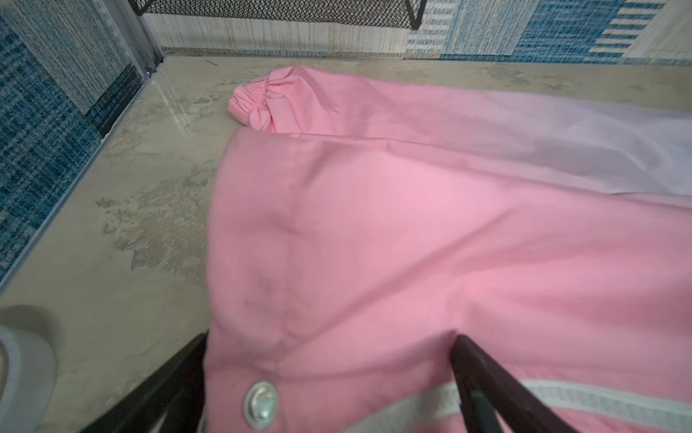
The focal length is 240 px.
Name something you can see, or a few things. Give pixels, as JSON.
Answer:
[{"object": "shiny snap", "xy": [262, 404]}]

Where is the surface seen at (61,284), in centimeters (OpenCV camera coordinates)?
(-22.0, 5.0, 17.7)

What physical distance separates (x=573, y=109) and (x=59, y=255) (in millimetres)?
535

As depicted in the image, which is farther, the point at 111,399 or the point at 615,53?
the point at 615,53

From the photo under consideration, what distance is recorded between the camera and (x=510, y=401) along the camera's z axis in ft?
0.239

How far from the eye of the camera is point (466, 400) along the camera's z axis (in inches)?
3.62

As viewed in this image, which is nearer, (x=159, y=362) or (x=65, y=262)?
(x=159, y=362)

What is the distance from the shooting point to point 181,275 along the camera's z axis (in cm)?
18.9

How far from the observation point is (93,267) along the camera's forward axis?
0.186m

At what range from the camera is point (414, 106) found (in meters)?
0.292

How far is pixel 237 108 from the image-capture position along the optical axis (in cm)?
25.8

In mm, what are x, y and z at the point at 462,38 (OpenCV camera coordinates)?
(200, -287, 424)

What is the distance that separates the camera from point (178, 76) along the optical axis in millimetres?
333

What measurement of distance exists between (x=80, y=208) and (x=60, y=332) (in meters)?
0.109

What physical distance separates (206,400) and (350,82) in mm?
307

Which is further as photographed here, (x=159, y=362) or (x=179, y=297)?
(x=179, y=297)

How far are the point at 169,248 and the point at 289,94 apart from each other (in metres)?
0.192

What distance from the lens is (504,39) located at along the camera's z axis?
0.432m
